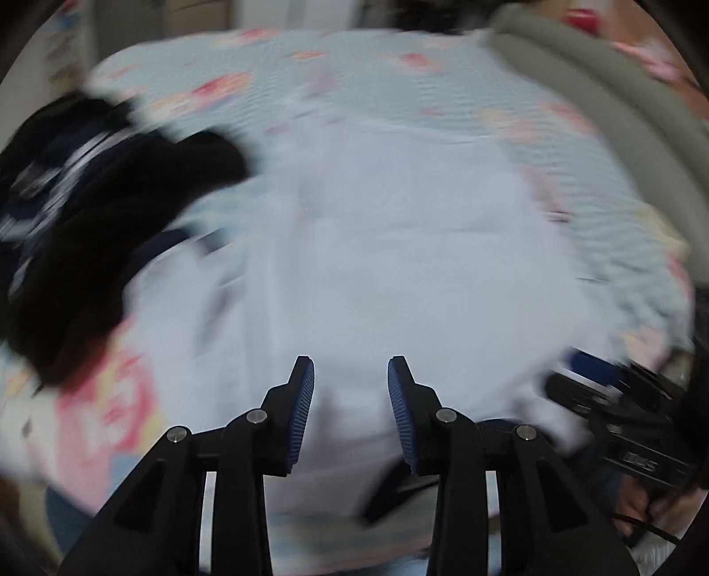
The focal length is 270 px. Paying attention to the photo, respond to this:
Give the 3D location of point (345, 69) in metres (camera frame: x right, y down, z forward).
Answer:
(-0.006, -0.533, 0.488)

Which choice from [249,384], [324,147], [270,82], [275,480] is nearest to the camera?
[275,480]

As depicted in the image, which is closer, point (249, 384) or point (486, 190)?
point (249, 384)

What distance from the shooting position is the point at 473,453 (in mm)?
60

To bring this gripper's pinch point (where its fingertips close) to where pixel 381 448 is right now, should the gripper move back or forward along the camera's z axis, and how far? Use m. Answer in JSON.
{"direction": "forward", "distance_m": 0.028}

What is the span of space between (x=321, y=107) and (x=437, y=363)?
38.6cm

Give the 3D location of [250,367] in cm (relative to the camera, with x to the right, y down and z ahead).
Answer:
(-6.4, 4.8, 16.8)

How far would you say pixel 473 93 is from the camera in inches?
20.21

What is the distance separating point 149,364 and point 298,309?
0.118m

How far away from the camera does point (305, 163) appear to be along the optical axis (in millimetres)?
278

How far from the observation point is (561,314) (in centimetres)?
22.9

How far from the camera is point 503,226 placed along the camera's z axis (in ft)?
0.929

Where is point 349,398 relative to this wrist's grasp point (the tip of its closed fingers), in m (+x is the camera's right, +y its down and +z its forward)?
(0.001, 0.034, 0.040)

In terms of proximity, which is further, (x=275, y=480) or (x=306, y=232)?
(x=306, y=232)

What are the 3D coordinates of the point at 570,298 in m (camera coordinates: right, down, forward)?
(0.252, 0.005, 0.234)

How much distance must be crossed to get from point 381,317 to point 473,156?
0.329 meters

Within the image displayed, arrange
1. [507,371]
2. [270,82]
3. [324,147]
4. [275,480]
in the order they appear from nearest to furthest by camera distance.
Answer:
[275,480] < [507,371] < [324,147] < [270,82]

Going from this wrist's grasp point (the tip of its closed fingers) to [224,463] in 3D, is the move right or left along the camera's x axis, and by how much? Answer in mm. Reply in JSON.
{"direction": "left", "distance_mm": 33}

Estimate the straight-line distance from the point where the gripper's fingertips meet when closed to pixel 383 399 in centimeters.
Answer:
6.2

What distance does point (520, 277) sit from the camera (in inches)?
9.74

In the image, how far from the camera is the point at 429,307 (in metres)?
0.216

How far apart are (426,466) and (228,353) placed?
5.73 inches

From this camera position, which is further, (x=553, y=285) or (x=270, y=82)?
(x=270, y=82)

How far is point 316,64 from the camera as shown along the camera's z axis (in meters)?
0.489

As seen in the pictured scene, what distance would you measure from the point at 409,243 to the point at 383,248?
2.9 cm

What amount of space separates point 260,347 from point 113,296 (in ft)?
0.442

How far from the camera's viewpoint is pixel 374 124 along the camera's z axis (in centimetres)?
36.0
